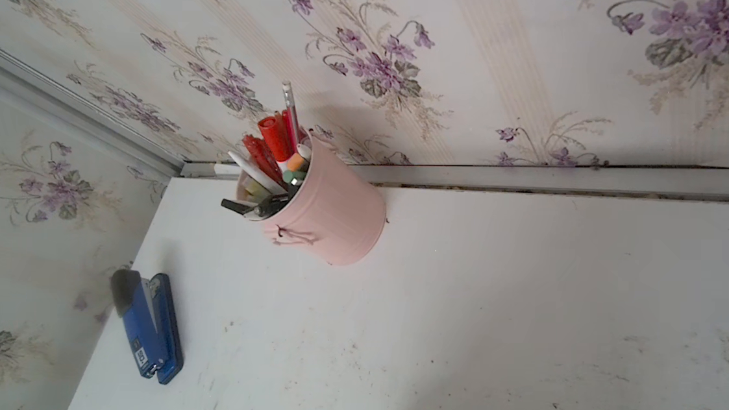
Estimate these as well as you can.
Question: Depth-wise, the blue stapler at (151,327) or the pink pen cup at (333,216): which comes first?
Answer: pink pen cup

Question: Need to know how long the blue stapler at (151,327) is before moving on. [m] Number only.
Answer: 0.139

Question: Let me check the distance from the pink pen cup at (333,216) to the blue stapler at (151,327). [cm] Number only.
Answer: 30.6

